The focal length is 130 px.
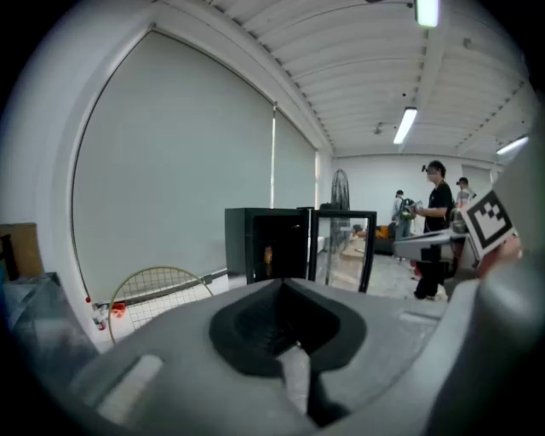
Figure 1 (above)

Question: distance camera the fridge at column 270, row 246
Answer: 34.4 inches

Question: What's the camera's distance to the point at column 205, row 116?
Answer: 32.1 inches

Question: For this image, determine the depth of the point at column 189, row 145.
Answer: 30.2 inches

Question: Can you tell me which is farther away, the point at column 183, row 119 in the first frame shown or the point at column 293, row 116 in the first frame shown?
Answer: The point at column 293, row 116 in the first frame shown

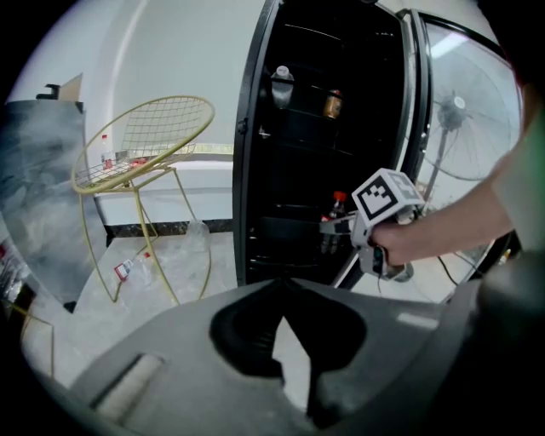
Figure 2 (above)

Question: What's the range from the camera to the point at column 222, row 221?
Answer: 28.9 inches

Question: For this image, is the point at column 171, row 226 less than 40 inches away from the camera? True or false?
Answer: True

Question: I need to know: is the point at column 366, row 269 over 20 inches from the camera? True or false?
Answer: False

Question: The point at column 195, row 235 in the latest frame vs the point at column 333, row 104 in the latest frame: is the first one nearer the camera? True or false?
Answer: False

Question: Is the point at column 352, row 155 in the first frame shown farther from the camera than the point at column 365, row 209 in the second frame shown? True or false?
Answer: True

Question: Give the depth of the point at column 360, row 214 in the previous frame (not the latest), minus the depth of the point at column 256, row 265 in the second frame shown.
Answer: 6.8 inches

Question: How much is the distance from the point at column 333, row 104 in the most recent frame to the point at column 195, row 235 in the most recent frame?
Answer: 32.7 inches

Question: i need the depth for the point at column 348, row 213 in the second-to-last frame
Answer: 25.4 inches

